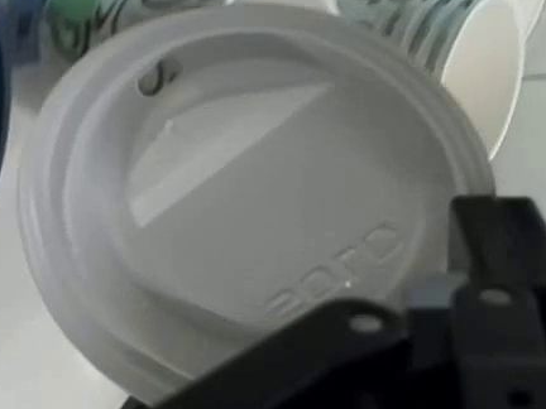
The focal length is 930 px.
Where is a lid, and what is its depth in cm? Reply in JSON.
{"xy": [274, 187], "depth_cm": 18.7}
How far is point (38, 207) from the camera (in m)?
0.174
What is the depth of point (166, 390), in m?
0.165
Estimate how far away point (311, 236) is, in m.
0.183
